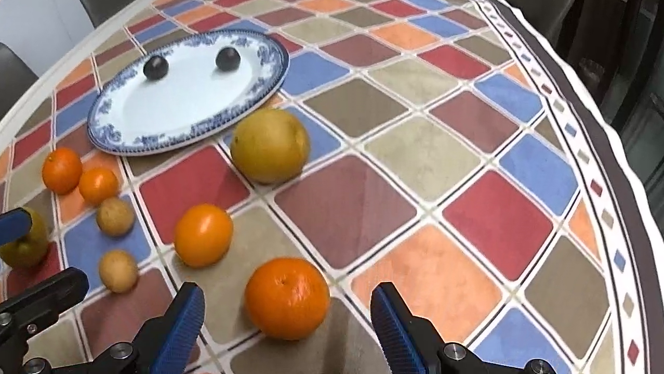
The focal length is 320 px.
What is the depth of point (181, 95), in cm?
29.4
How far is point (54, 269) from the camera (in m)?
0.192
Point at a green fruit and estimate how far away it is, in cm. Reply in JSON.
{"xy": [23, 246], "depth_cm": 17.4}
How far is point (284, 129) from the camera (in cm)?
18.4
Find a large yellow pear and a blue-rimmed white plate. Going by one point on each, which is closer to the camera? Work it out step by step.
Large yellow pear: pixel (270, 145), depth ≈ 18.2 cm
Blue-rimmed white plate: pixel (158, 124), depth ≈ 26.8 cm
Comparison: 18.2 < 26.8
Answer: large yellow pear
